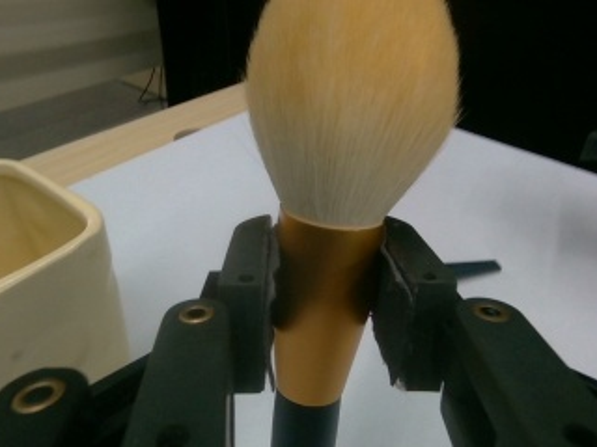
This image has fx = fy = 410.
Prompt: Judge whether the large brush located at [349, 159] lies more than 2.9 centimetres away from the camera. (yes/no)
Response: Yes.

